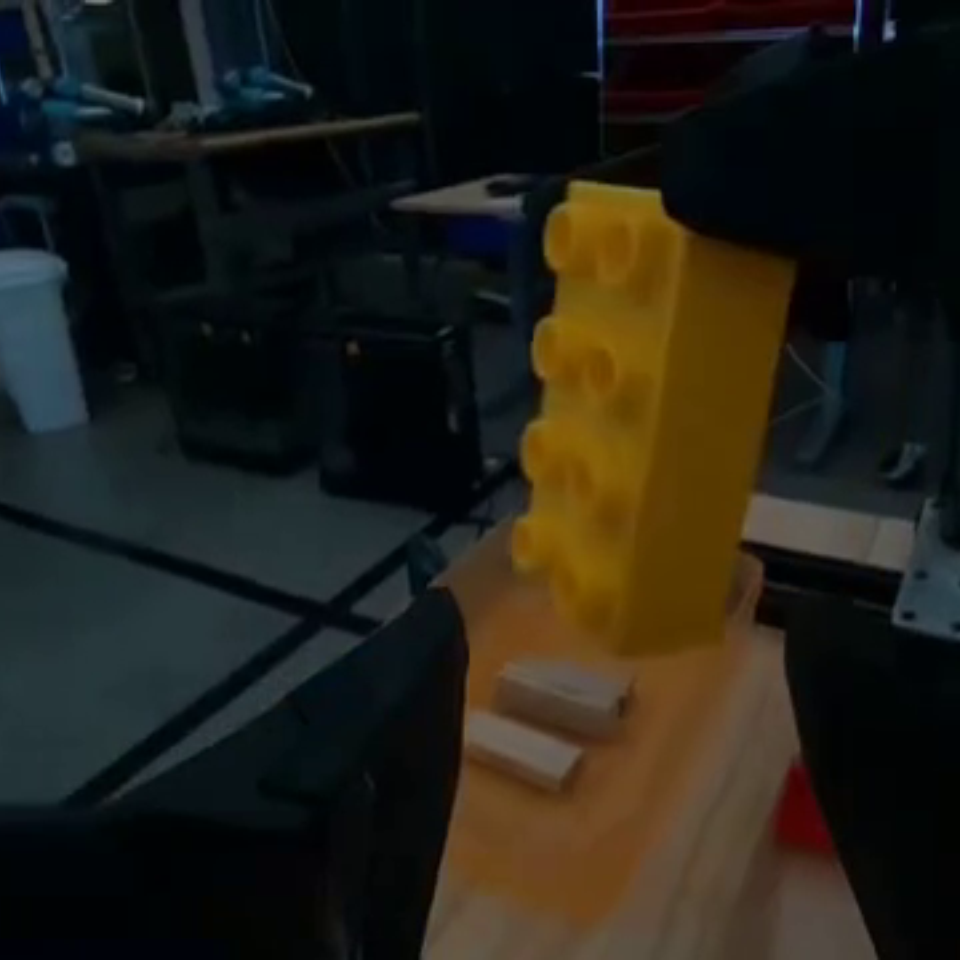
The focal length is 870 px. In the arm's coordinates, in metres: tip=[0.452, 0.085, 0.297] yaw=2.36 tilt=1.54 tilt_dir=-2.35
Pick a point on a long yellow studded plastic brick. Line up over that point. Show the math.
Long yellow studded plastic brick: at (641, 404)
Going straight down, the gripper lands: below the image
Offset right in the image: about 0.000 m
Offset up in the image: about 0.014 m
Image right, in the arm's axes = (cos(yaw), sin(yaw)) = (cos(2.36), sin(2.36)) = (-0.710, 0.704)
Image up, in the arm's axes = (-sin(yaw), cos(yaw)) = (-0.704, -0.710)
Move = offset right * image right + offset up * image up = 0.000 * (-0.710, 0.704) + 0.014 * (-0.704, -0.710) = (-0.010, -0.010) m
Target = tip + move = (0.452, 0.085) + (-0.010, -0.010) = (0.442, 0.075) m
Distance to move = sqrt((-0.010)^2 + (-0.010)^2) = 0.014 m
Lined up before the move (within 0.02 m)? 0.014 < 0.02, so yes
